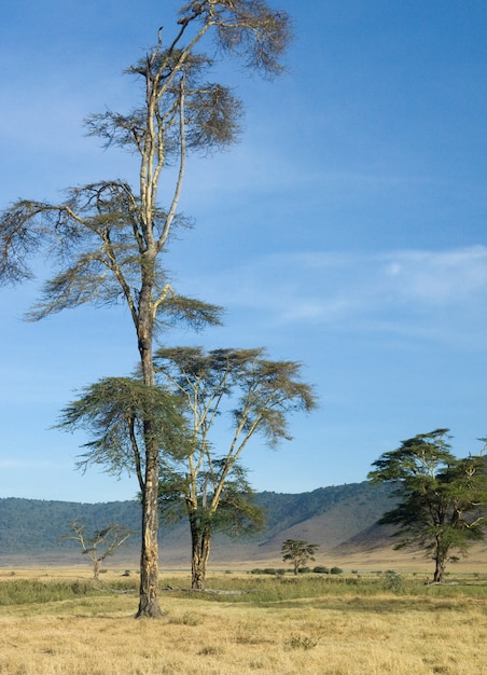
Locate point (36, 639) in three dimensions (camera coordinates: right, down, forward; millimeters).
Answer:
(-4392, 6400, 16344)

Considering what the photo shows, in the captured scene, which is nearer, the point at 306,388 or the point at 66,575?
the point at 306,388

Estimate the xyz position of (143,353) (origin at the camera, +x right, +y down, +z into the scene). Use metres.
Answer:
(-2.90, 0.46, 22.48)

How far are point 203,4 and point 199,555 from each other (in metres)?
22.2

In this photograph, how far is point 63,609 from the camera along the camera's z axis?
2502 cm

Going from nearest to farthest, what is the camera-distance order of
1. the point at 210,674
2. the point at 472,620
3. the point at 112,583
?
the point at 210,674 < the point at 472,620 < the point at 112,583

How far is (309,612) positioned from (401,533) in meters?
25.0

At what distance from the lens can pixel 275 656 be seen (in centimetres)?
1343

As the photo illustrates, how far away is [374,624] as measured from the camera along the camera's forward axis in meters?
18.2

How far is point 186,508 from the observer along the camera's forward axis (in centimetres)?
3472

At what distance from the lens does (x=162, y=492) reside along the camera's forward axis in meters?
33.9

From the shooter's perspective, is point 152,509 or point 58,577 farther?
point 58,577

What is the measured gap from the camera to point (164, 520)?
34.9m

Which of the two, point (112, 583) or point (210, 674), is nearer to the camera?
point (210, 674)

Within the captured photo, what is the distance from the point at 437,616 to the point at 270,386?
18.2m

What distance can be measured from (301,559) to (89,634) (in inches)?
2345

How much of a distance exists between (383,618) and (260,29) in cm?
1865

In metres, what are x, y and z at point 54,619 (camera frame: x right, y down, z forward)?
(-5.10, 7.60, 20.83)

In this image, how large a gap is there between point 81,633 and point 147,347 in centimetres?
821

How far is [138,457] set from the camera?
2156 cm

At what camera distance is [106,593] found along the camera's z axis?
112 feet

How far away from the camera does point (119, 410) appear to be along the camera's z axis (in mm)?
20922

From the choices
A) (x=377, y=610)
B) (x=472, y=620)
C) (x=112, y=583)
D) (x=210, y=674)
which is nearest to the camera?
(x=210, y=674)
